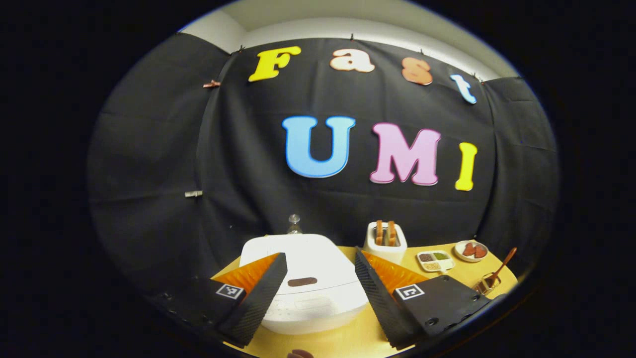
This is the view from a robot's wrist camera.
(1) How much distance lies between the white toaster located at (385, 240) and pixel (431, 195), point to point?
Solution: Around 405 millimetres.
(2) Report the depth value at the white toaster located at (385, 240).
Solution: It's 429 millimetres away.
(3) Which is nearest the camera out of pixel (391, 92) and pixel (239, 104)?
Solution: Pixel (391, 92) is closest.
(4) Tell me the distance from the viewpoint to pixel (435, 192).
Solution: I'd estimate 617 millimetres.
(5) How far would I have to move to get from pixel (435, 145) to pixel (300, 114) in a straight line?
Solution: Just about 665 millimetres.
